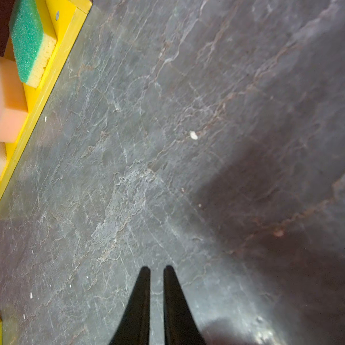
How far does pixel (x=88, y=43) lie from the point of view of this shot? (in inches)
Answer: 7.5 in
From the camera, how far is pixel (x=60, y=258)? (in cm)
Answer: 21.9 cm
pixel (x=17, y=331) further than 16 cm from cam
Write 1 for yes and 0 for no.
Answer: 1
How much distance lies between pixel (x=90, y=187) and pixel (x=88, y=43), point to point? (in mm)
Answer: 141 mm
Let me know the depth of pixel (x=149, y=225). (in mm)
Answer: 142 mm
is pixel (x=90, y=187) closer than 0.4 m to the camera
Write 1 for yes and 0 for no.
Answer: 1
